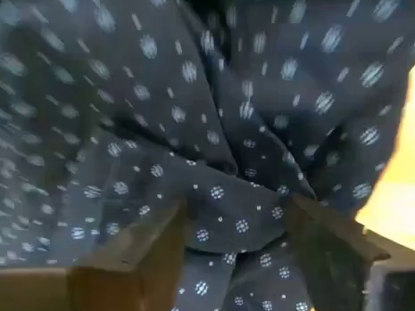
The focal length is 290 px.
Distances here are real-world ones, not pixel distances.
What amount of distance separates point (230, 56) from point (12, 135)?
11.4cm

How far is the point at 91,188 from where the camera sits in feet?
0.426

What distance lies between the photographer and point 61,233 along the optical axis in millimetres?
142

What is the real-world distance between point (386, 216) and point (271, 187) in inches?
1.90

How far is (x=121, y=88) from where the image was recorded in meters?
0.109

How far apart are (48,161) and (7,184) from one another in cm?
3.4

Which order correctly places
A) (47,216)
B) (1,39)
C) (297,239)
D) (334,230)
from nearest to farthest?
(334,230)
(297,239)
(1,39)
(47,216)

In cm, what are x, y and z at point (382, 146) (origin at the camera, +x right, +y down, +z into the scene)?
(5.9, -0.3, 9.6)

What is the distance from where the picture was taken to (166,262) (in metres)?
0.076

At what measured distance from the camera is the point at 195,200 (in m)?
0.111

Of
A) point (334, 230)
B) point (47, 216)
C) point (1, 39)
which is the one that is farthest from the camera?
point (47, 216)

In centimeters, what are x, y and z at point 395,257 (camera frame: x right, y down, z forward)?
(3.9, 2.1, 6.0)

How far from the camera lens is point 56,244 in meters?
0.145

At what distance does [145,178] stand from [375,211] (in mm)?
93

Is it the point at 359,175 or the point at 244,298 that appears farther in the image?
the point at 244,298

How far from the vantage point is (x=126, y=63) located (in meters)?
0.104

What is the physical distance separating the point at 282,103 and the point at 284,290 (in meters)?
0.078

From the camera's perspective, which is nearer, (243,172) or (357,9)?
(357,9)

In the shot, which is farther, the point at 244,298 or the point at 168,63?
the point at 244,298

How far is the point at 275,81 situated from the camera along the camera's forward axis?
3.67 inches

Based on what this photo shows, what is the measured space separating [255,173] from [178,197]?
3.1cm

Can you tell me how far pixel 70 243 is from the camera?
0.139 m

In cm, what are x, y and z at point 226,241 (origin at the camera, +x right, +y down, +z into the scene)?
(0.7, 3.4, 11.3)
